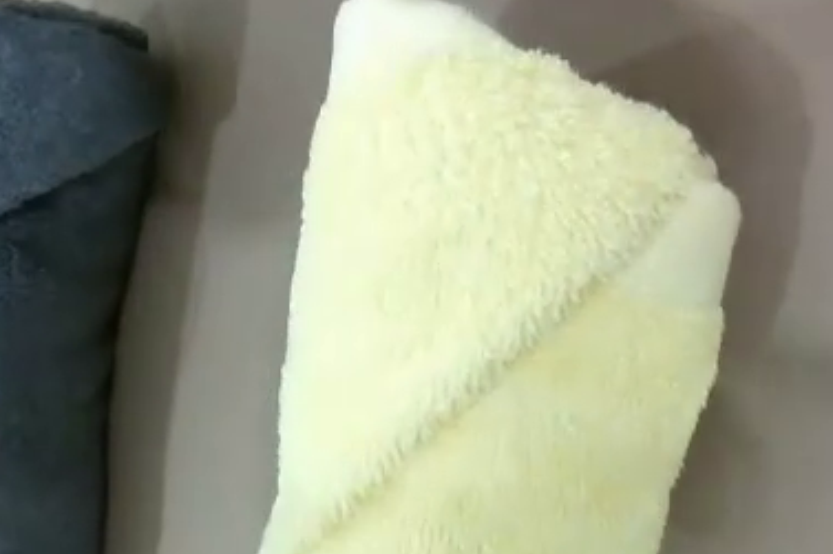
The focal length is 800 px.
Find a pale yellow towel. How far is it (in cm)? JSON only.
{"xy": [480, 446], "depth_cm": 12.0}
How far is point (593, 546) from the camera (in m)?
0.132
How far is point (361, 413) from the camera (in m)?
0.124
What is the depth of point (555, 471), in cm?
12.4
